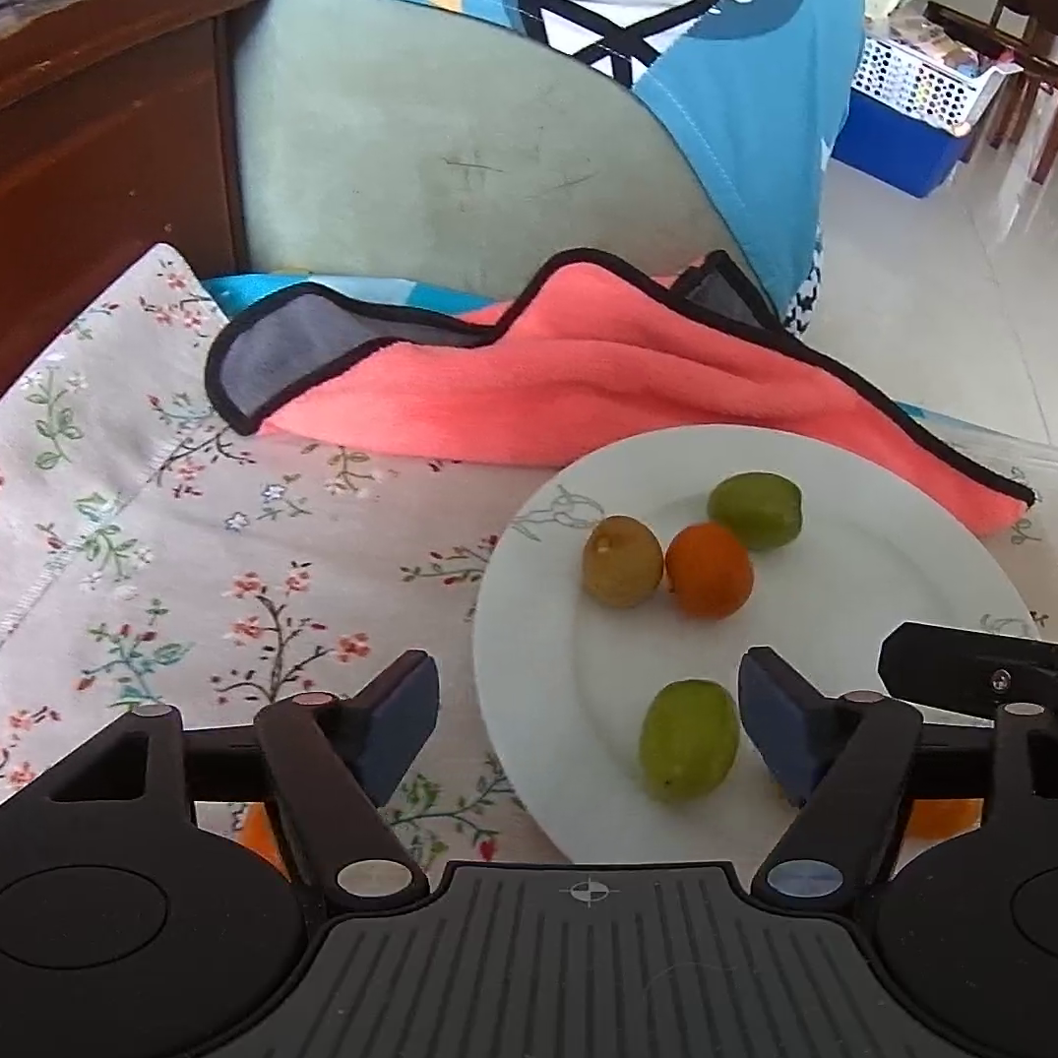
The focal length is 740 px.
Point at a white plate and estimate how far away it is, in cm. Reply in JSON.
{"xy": [887, 556], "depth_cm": 27.3}
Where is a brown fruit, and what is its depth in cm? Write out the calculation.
Pixel: (623, 563)
Edges: (622, 516), (622, 608)
Size in pixels = 608 − 516 = 92 px
Real size ≈ 3.0 cm
Depth = focal length × real size / size in pixels = 740 × 3.0 / 92 = 24.1 cm
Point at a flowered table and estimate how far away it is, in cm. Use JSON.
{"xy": [99, 556], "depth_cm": 23.0}
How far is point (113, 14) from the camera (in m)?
0.198
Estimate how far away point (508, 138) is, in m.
0.324
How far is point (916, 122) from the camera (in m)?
1.394
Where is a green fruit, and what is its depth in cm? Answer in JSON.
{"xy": [687, 740], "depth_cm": 18.8}
